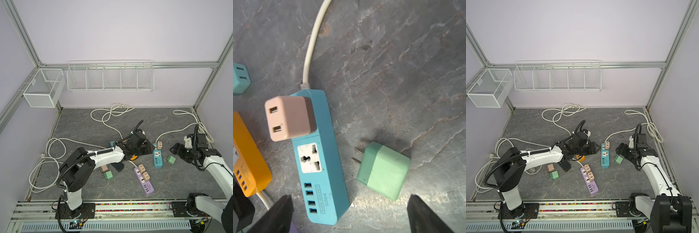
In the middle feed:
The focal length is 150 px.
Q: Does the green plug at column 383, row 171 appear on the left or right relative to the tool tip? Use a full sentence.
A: To reach the green plug at column 383, row 171, the hand has to go right.
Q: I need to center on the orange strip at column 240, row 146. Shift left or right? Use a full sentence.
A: Relative to my fingers, the orange strip at column 240, row 146 is on my left.
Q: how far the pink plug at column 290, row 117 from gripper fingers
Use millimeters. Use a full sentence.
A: Distance from the claw tips to the pink plug at column 290, row 117 is estimated at 94 millimeters.
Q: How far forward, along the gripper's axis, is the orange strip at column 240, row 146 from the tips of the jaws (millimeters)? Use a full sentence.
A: Ignoring sideways offset, the orange strip at column 240, row 146 is ahead of the fingertips along the gripper's axis by 166 millimeters.
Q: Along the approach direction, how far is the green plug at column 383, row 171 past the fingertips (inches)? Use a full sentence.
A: In the pointing direction, the distance still to close between the jaws and the green plug at column 383, row 171 is 2.0 inches.
